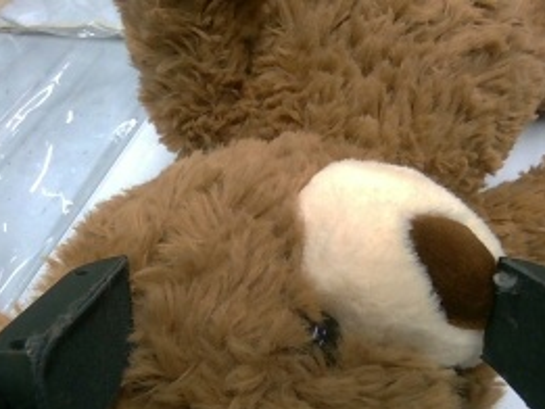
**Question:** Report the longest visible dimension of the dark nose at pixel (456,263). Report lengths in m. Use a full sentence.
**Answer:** The physical length of the dark nose at pixel (456,263) comes to roughly 0.022 m.

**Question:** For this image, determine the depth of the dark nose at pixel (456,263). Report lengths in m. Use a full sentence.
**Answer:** The dark nose at pixel (456,263) appears at a camera distance of 0.087 m.

